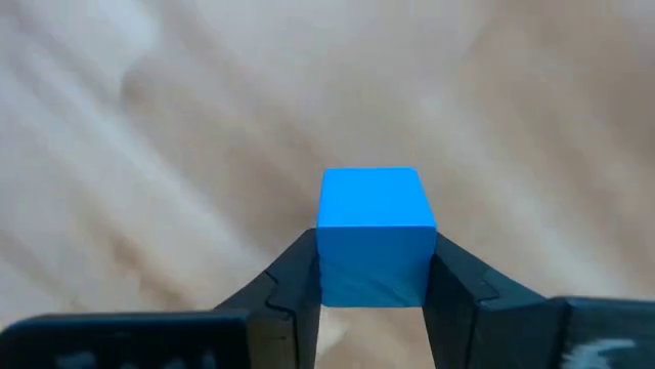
* **camera-to-spot at pixel (212, 36) distance:** 12.7 cm
* **estimated 3D distance, the spot at pixel (51, 151) to the spot at pixel (28, 137):** 1.1 cm
* **the spot at pixel (585, 135) camera distance:** 12.6 cm
* **straight-line distance the spot at pixel (585, 135) to the spot at pixel (212, 36):** 14.8 cm
* **Distance (the spot at pixel (146, 257), the spot at pixel (444, 120)):** 14.7 cm
* **depth reading for the spot at pixel (28, 137):** 14.5 cm
* **lens-to-spot at pixel (444, 120) distance:** 12.8 cm
